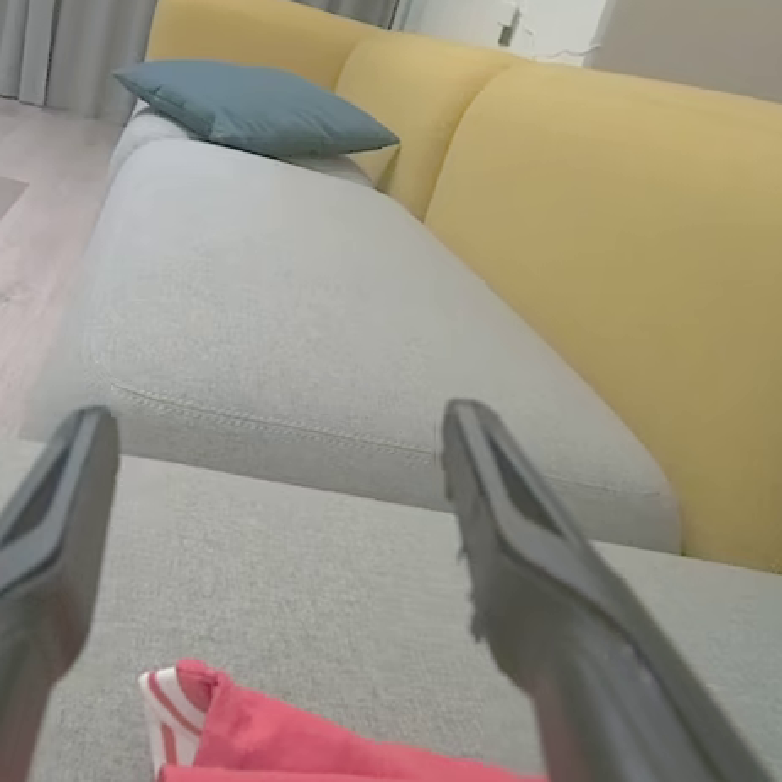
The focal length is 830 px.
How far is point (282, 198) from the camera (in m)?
1.25
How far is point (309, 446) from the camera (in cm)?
63.1
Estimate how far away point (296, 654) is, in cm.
33.1
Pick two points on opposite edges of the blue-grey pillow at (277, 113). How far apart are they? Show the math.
Actual span ~ 63.3 cm
Edge pixels: (118, 72), (392, 143)
Apparent span = sqrt((392 - 118)**2 + (143 - 72)**2) = 283 px
